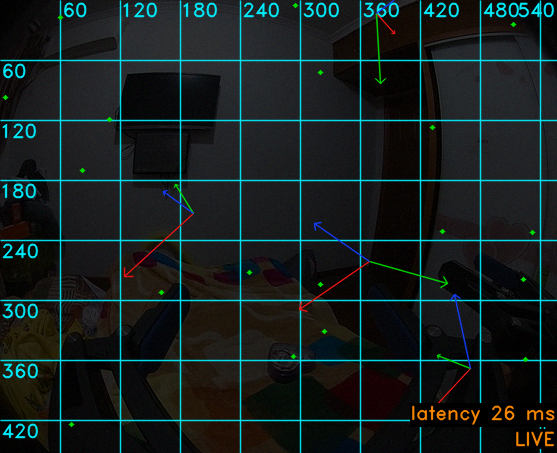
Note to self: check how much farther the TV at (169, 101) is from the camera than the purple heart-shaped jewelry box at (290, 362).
Depth-wise, the TV at (169, 101) exceeds the purple heart-shaped jewelry box at (290, 362) by 78.4 cm.

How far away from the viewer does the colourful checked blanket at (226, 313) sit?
The colourful checked blanket at (226, 313) appears at a camera distance of 51.2 cm.

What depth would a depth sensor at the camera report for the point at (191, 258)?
Seen from the camera, the point at (191, 258) lies at a depth of 150.7 cm.

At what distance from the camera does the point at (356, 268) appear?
The distance from the camera to the point at (356, 268) is 231.0 cm.

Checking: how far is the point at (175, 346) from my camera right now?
The point at (175, 346) is at a depth of 37.4 cm.

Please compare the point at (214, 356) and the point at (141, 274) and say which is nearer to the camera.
Of the point at (214, 356) and the point at (141, 274), nearest the camera position is the point at (214, 356).

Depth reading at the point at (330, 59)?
The camera sees the point at (330, 59) at a depth of 162.3 cm.

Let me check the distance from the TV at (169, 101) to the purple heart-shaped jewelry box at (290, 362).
Straight-line distance, the TV at (169, 101) to the purple heart-shaped jewelry box at (290, 362): 156.4 cm.

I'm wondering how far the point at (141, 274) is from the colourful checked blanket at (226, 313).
Straight-line distance, the colourful checked blanket at (226, 313) to the point at (141, 274): 38.4 cm.

